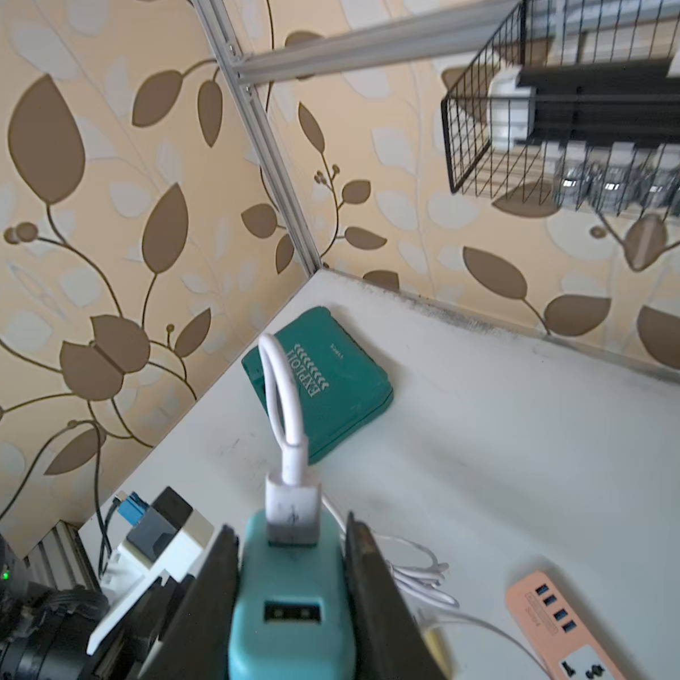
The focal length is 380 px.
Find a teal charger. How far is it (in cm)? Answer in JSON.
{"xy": [293, 636], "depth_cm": 6.9}
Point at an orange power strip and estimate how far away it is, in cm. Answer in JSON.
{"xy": [561, 636], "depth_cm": 35.7}
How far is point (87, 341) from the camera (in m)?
0.656
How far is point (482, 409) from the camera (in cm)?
55.4
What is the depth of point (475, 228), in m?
0.564
